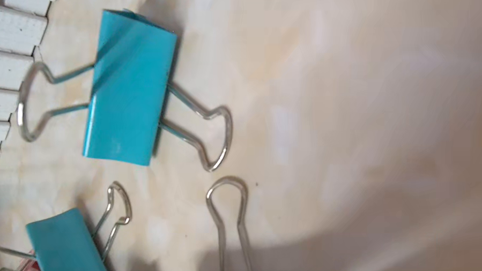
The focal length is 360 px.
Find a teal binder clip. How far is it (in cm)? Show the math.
Pixel: (133, 61)
Edge pixels: (119, 160), (139, 15)
Apparent size = sqrt((139 - 119)^2 + (160 - 15)^2) = 146 px
Real size ≈ 5.1 cm
Depth = focal length * real size / apparent size = 360 * 5.1 / 146 = 12.6 cm
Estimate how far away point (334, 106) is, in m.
0.100
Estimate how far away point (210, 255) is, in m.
0.135
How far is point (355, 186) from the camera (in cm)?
9.7
